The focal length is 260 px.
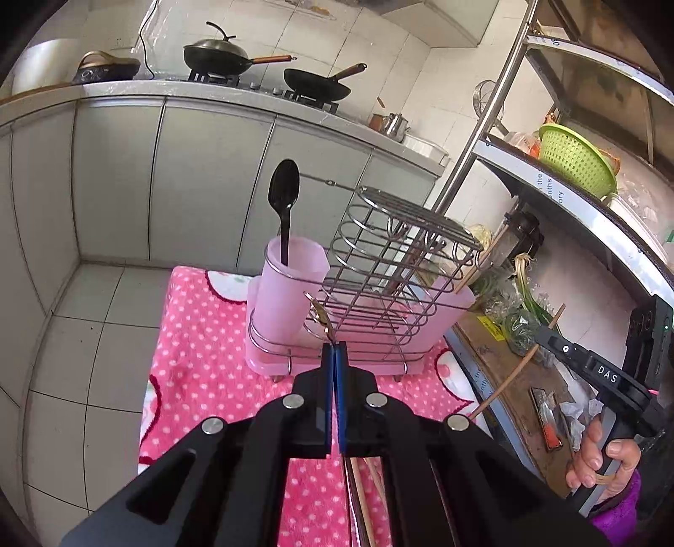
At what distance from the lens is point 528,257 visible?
0.522 m

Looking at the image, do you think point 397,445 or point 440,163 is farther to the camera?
point 440,163

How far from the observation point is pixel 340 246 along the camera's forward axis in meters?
1.194

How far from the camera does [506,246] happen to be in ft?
2.115

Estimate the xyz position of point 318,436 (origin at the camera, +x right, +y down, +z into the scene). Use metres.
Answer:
(-0.005, 0.045, 0.068)

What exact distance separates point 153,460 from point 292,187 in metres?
0.305

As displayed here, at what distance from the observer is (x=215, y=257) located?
102.0cm

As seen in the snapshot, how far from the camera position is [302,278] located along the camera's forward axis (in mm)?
224

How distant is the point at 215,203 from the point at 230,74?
57.7 cm

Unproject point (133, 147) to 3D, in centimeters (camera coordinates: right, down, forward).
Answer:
(-69.0, -47.3, 58.9)

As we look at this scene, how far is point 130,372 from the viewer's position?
0.592 m

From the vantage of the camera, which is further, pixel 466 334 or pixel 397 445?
pixel 466 334

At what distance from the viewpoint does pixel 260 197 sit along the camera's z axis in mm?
909

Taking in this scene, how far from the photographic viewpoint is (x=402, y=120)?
1075mm

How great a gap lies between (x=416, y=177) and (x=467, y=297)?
3.005 feet

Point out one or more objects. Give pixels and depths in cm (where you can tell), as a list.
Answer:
- black spoon (284, 197): 23.0 cm
- pink dotted cloth (202, 337): 30.1 cm
- wire rack (380, 269)

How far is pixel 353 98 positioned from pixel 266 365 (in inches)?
59.08

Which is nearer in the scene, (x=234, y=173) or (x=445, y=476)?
(x=445, y=476)
